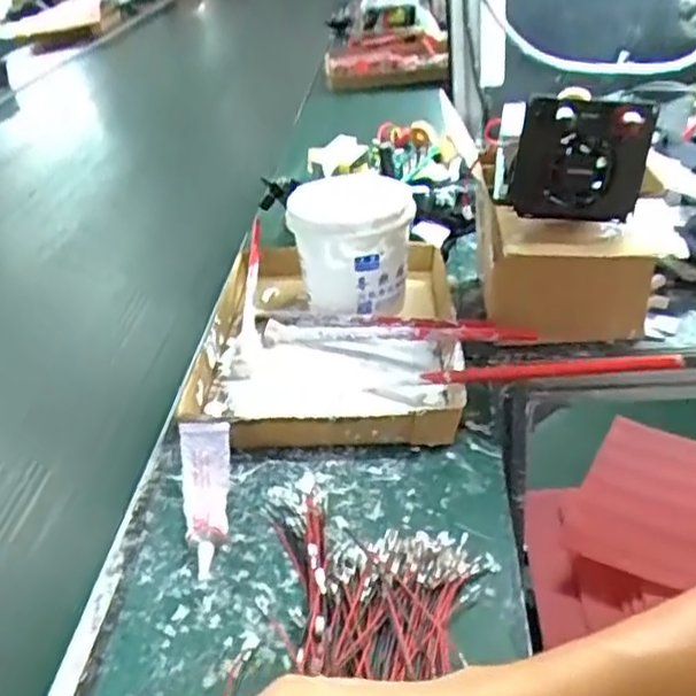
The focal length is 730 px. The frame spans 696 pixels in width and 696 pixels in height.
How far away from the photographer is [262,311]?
0.781 metres

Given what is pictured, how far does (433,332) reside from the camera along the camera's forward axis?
0.674 m

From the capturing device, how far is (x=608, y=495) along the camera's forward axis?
3.421 feet

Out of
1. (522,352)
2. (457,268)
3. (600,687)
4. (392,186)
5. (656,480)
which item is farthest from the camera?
(656,480)

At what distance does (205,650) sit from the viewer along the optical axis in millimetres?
448

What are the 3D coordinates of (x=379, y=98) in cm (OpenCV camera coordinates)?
(6.9, -54.6, 158.5)

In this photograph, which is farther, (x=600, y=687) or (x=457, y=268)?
(x=457, y=268)

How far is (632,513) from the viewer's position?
1029 millimetres

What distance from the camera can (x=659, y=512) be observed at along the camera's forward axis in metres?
1.036

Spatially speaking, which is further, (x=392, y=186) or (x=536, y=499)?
(x=536, y=499)

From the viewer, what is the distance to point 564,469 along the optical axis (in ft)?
4.896

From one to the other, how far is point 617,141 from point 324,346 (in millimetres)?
329

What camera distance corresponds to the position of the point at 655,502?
1.048 meters

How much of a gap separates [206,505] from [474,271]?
455 mm

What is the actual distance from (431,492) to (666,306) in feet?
1.103

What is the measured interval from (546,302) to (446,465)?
0.173 m

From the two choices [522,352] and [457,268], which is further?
[457,268]

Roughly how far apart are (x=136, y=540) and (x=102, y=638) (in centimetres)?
8.1

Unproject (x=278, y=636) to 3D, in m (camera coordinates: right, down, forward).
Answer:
(-0.043, 0.180, 0.451)

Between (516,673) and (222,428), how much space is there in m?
0.314

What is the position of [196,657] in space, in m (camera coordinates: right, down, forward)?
(-0.093, 0.190, 0.444)

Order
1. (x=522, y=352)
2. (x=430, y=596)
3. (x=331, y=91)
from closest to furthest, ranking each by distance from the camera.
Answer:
(x=430, y=596) < (x=522, y=352) < (x=331, y=91)

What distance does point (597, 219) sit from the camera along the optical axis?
0.565 meters
